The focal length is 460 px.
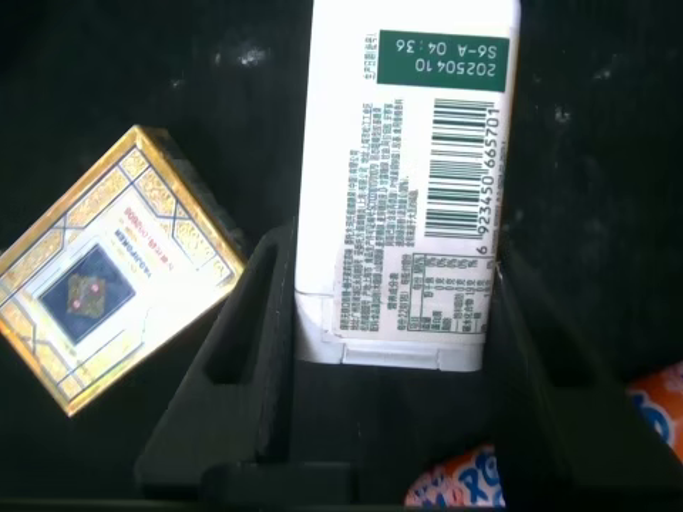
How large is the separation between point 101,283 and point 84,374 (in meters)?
0.036

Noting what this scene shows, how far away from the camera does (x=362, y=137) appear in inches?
4.09

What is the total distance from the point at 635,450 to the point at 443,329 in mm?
43

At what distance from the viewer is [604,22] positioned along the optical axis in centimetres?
13.1

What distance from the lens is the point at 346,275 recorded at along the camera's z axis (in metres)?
0.107

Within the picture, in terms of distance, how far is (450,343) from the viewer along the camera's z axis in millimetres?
108

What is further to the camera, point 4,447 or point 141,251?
point 4,447

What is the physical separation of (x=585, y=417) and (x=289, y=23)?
0.449ft

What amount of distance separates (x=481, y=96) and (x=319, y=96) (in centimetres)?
3.6

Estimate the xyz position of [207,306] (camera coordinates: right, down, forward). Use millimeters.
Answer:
(-44, 17, 154)

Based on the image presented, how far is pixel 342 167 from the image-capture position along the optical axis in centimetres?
10.6

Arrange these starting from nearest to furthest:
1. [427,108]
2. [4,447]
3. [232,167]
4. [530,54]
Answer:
1. [427,108]
2. [530,54]
3. [232,167]
4. [4,447]

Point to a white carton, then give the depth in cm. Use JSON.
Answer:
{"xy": [410, 169], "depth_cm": 10.4}

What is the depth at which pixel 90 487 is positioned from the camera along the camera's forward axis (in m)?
0.195

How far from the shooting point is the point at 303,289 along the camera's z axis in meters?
0.108

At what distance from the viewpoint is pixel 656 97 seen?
0.132 meters

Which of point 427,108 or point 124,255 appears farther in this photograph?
point 124,255

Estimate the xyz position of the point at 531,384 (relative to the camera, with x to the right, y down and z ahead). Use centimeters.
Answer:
(3.7, 2.5, 8.9)
